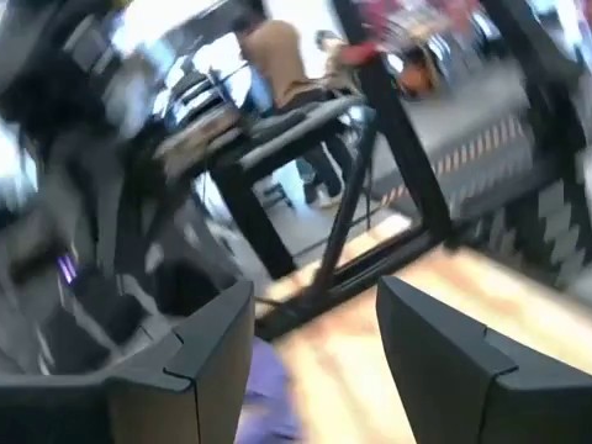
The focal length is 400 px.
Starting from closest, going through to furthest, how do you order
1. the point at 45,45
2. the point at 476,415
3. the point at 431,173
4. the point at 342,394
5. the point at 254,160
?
the point at 476,415, the point at 45,45, the point at 342,394, the point at 431,173, the point at 254,160

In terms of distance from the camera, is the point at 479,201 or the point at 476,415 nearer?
the point at 476,415

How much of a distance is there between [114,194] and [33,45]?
8.7cm

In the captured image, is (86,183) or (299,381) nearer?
(86,183)

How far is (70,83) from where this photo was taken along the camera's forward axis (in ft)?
0.70

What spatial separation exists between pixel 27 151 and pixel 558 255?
2.427ft

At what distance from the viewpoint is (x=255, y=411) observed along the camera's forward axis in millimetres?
482

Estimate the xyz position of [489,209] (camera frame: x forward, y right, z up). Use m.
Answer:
(0.632, 0.302, 0.020)

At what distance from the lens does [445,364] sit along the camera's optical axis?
0.07 meters

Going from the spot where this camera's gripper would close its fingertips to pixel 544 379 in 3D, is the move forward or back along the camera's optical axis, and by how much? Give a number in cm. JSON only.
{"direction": "back", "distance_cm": 5.4}

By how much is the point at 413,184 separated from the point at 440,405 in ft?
1.83

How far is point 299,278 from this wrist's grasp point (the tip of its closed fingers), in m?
0.66

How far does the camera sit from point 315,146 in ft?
3.49

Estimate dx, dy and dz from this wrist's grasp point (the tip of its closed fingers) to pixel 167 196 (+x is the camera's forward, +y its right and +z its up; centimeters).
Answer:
(11.8, -8.1, 3.5)

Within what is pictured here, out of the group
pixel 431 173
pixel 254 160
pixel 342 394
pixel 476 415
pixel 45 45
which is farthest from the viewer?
pixel 254 160

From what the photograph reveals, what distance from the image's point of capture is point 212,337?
0.226 feet

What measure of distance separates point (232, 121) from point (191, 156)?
0.03 m

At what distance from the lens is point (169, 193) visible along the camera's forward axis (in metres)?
0.23

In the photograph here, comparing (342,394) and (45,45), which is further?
(342,394)

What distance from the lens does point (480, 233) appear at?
63.3 cm

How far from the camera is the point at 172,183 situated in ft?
0.75

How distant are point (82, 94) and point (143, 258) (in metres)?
0.10

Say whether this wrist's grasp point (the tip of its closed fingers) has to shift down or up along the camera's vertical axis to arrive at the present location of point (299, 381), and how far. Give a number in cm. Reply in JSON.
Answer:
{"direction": "down", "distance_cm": 19.0}

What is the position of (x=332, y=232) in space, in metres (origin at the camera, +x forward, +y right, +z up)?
(0.627, 0.056, -0.016)

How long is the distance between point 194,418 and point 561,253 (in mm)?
760

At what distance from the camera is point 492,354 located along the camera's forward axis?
6.3cm

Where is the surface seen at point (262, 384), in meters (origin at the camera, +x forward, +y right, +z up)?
(0.520, -0.045, -0.213)
